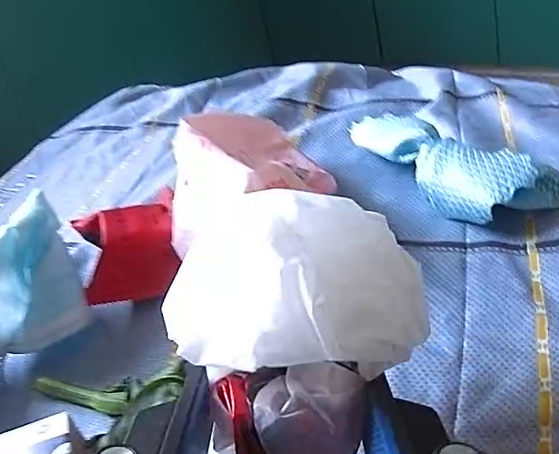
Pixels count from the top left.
<question>Tell me whether point <400, 356> is closer to the camera than point <349, 52>. Write 1 for yes and 0 for no.</question>
<answer>1</answer>
<question>From where the camera stands, is point <172, 46> or point <318, 302> closer?</question>
<answer>Of point <172, 46> and point <318, 302>, the one in front from the camera's view is point <318, 302>.</answer>
<question>depth of point <323, 342>
(in mm)</question>
<answer>From where the picture was taken, point <323, 342> is about 95 millimeters away.</answer>
<question>Measure the straight-line distance from point <287, 59> to point <172, 46>. (in mm)</question>
<answer>Point <287, 59> and point <172, 46> sit about 633 millimeters from each other.</answer>
<question>Would point <287, 59> be more than 4300 millimeters from the camera in this shot? Write 1 for yes and 0 for no.</question>
<answer>0</answer>
<question>Quick check: how far is point <323, 342> from point <318, 302>, in mm?</question>
<answer>The real-world distance between point <323, 342> and point <318, 302> is approximately 8 millimeters.</answer>
<question>Any idea how far point <235, 296> is from point <400, 356>, in mm?</question>
<answer>From point <235, 296> to point <400, 356> it is 40 millimeters.</answer>
<question>What depth would a depth sensor at the camera report for point <235, 296>, in mm?</question>
<answer>As far as I can tell, point <235, 296> is 102 millimeters from the camera.</answer>
